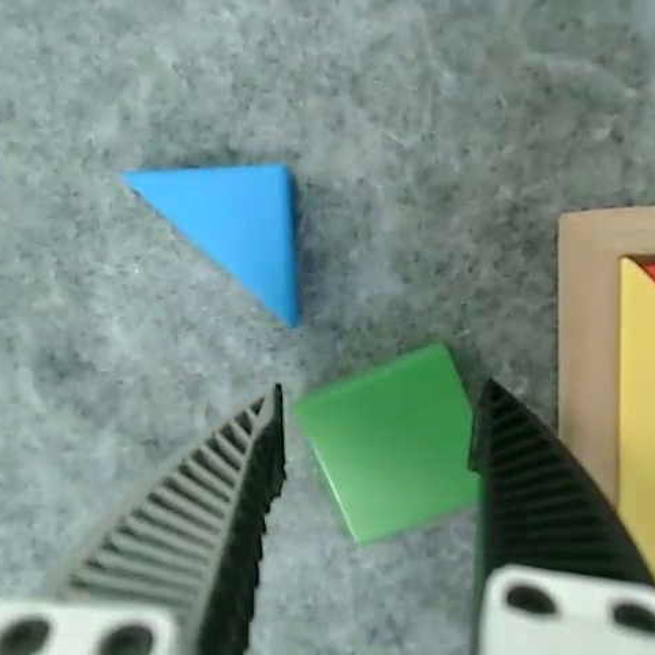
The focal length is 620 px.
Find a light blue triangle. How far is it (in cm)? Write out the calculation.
Location: (232, 212)
Endpoints: (206, 253), (280, 167)
Size in the image = √((280 − 206)² + (253 − 167)²) = 113 px
Actual size ≈ 2.1 cm
Distance = focal length × actual size / size in the image = 620 × 2.1 / 113 = 11.5 cm
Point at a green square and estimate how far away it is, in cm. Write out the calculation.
Location: (386, 429)
Endpoints: (326, 475), (471, 415)
Size in the image = √((471 − 326)² + (475 − 415)²) = 157 px
Actual size ≈ 3.1 cm
Distance = focal length × actual size / size in the image = 620 × 3.1 / 157 = 12.2 cm
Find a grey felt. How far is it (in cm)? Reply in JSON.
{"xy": [438, 128], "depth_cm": 11.7}
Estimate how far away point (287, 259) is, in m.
0.119
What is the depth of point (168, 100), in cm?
11.7
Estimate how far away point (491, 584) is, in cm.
7.4
